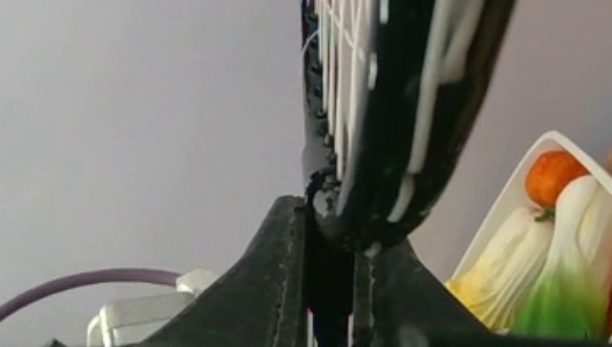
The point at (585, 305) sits 0.494 metres from the camera.
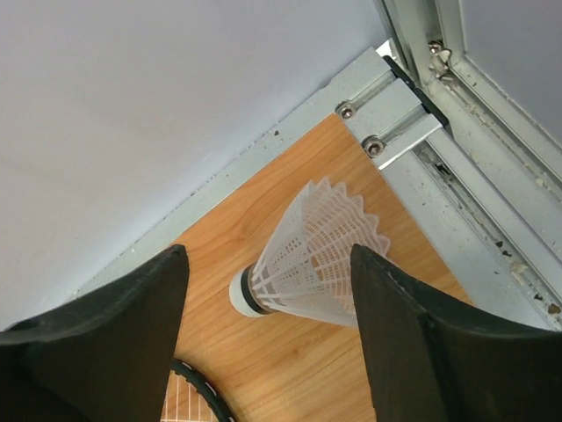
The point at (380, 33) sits 0.214 metres from the camera.
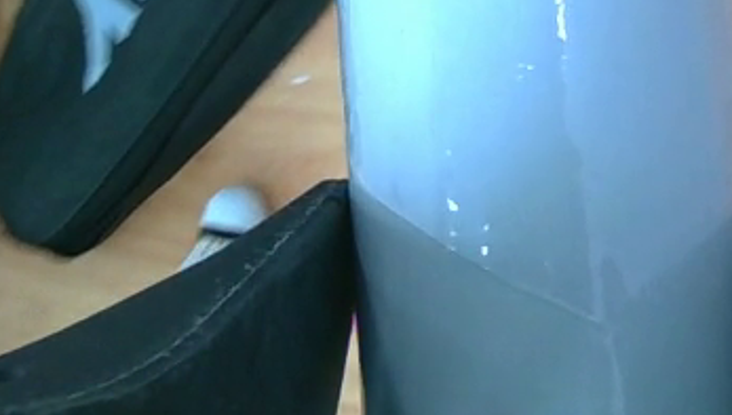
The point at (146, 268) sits 0.482 metres from the camera.
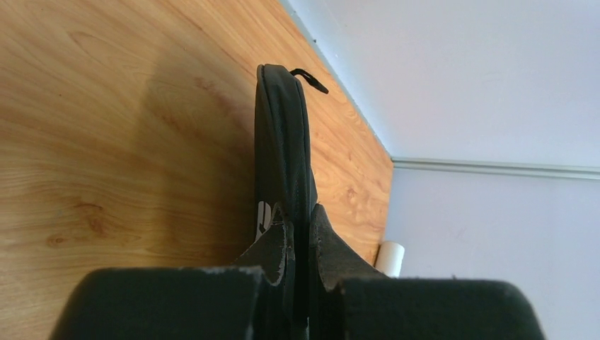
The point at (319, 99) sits 0.426 metres from the camera.
